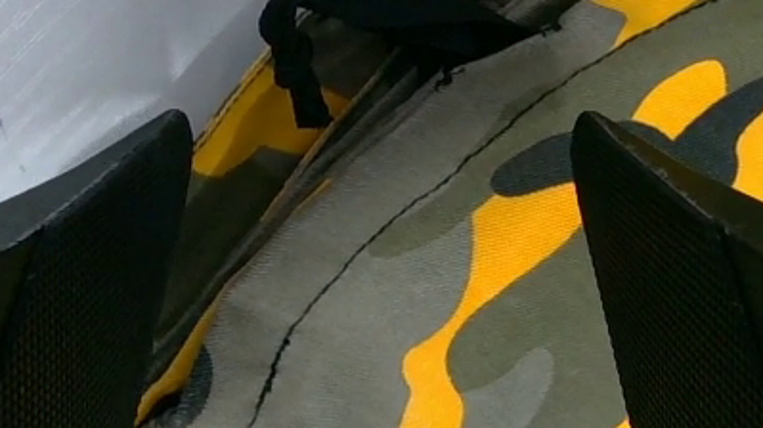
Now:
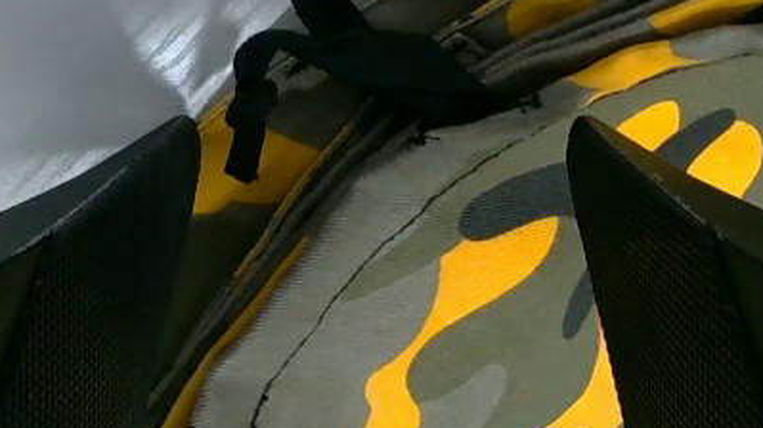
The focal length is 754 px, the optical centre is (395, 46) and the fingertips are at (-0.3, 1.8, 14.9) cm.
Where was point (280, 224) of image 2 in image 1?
[304, 169]
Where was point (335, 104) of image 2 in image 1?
[360, 52]
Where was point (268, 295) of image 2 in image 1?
[286, 227]
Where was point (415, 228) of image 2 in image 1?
[449, 186]
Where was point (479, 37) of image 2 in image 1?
out of view
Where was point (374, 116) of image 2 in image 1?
[401, 66]
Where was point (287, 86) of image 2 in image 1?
[318, 40]
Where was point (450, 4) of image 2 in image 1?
out of view
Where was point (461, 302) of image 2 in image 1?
[499, 273]
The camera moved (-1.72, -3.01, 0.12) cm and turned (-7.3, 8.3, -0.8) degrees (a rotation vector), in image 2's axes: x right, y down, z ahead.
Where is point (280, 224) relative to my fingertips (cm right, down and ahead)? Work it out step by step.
Same point in image 1: (304, 169)
Lens distortion: small
Corrected for the turn = (304, 169) rotated by (7.3, -8.3, 0.8) degrees = (191, 72)
Parallax in y = 72 - 224 = -152 px
Pixels from centre = 72 - 46 = 26 px
Depth = (focal length * move down - pixels from centre * move ahead) / parallax = (754 * (-3.01) - 26 * 0.12) / (-152) = (-2269.54 - 3.12) / (-152) = -2272.66 / (-152) = 15.0 cm
Right of the camera = (x - centre x) * depth / focal length = (280 - 395) * 15.0 / 754 = -2.3 cm
Down from the camera = (y - centre y) * depth / focal length = (224 - 46) * 15.0 / 754 = 3.5 cm
From the fingertips = (right, down, depth) - fingertips = (-2.3, 3.5, 15.0) - (-0.3, 1.8, 14.9) = (-2.0, 1.7, 0.1) cm
Between the fingers? maybe
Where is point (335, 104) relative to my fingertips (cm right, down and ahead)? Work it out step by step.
Same point in image 1: (360, 52)
Lens distortion: small
Corrected for the turn = (360, 52) rotated by (7.3, -8.3, 0.8) degrees = (249, -47)
Parallax in y = -47 - 104 = -151 px
Pixels from centre = -47 - 46 = -93 px
Depth = (focal length * move down - pixels from centre * move ahead) / parallax = (754 * (-3.01) - (-93) * 0.12) / (-151) = (-2269.54 - (-11.16)) / (-151) = -2258.38 / (-151) = 15.0 cm
Right of the camera = (x - centre x) * depth / focal length = (335 - 395) * 15.0 / 754 = -1.2 cm
Down from the camera = (y - centre y) * depth / focal length = (104 - 46) * 15.0 / 754 = 1.2 cm
From the fingertips = (right, down, depth) - fingertips = (-1.2, 1.2, 15.0) - (-0.3, 1.8, 14.9) = (-0.9, -0.6, 0.1) cm
Between the fingers? maybe
